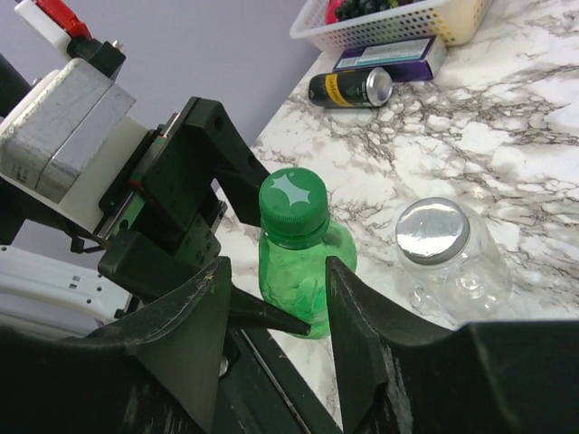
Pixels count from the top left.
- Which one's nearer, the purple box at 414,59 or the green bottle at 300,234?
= green bottle
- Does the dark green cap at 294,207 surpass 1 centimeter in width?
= Yes.
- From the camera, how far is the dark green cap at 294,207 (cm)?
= 14.7
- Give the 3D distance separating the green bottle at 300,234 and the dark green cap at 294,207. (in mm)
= 13
